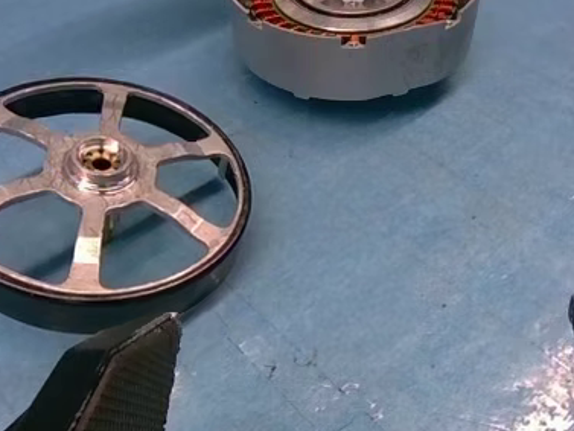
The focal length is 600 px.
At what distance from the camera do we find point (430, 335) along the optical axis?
0.16 m

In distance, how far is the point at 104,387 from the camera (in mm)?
75

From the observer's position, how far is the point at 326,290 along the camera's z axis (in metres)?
0.17

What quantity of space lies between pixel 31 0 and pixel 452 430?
0.819 feet

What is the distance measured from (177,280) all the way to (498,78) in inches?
6.07

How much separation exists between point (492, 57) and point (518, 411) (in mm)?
150

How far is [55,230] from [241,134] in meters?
0.07

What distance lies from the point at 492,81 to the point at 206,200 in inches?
4.81

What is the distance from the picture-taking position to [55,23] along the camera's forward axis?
0.26m

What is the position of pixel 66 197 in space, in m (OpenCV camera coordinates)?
(-0.055, -0.004, 0.154)

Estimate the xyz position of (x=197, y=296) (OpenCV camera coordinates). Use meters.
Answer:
(-0.023, 0.021, 0.159)

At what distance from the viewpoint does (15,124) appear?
167 mm

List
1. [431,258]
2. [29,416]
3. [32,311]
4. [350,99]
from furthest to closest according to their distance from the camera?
[350,99]
[431,258]
[32,311]
[29,416]

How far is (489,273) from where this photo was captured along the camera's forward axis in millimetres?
174

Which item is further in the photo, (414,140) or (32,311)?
(414,140)

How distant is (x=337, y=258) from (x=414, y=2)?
0.10m

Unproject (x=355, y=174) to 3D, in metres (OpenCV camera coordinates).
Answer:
(0.023, -0.013, 0.200)

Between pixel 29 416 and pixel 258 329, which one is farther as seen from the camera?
pixel 258 329

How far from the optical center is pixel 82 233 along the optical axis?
14.9cm

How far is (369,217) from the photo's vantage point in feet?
0.62

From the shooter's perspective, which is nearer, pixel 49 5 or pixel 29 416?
pixel 29 416

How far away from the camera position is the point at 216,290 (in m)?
0.17

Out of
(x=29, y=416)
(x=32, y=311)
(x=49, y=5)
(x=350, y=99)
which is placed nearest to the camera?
(x=29, y=416)
